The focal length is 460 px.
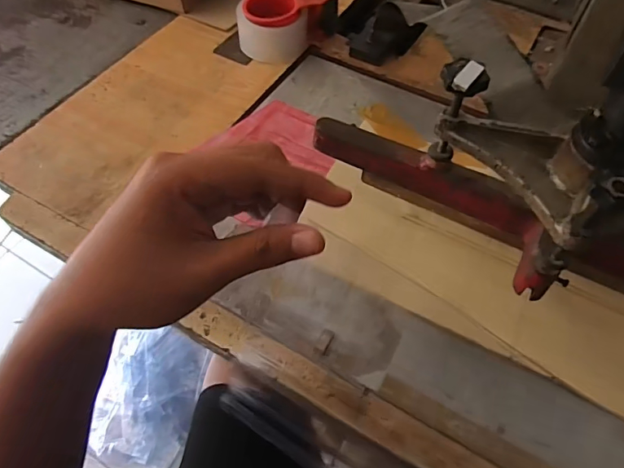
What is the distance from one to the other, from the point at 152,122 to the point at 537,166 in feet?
1.517

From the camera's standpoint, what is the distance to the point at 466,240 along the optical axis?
1.638 feet

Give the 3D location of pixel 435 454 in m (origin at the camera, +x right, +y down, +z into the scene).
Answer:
(0.105, 0.187, 0.383)

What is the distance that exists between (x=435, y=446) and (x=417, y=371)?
0.066 metres

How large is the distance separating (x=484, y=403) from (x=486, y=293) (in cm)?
10.9

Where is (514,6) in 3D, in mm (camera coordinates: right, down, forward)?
(343, -384, 785)

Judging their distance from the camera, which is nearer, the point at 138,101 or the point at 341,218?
the point at 341,218

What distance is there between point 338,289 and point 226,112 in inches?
11.83

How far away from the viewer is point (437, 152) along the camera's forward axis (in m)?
0.427

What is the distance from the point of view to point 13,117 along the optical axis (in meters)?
0.603

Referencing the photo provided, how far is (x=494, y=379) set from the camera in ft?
1.374

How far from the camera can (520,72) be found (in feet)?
1.429

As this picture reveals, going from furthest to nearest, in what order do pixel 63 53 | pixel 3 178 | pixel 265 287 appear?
1. pixel 63 53
2. pixel 3 178
3. pixel 265 287

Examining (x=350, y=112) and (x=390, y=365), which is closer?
(x=390, y=365)

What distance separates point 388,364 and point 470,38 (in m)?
0.328

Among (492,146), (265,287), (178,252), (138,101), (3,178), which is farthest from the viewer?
(138,101)

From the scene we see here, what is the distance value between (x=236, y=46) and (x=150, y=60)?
0.127m

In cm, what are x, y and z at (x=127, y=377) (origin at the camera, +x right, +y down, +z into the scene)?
(-49.7, 38.6, 123.1)

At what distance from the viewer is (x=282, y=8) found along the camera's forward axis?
66.2 centimetres

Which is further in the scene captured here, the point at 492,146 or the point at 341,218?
the point at 341,218

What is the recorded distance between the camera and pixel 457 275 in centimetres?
47.8

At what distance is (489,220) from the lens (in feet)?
1.499

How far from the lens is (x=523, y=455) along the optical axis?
381mm
